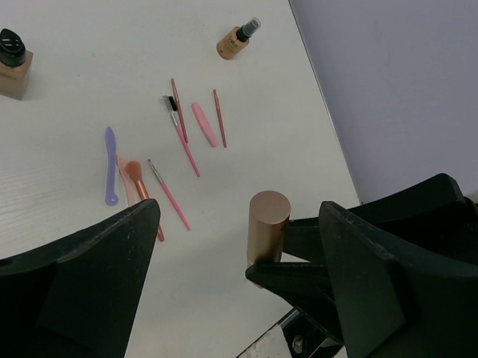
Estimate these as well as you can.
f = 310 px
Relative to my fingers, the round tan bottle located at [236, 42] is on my left.
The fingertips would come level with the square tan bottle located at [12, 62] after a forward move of 18.7 centimetres.
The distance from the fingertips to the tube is 1.6 centimetres.
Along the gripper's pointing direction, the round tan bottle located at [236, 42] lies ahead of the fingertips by 42.3 centimetres.
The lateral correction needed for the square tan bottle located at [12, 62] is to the left.
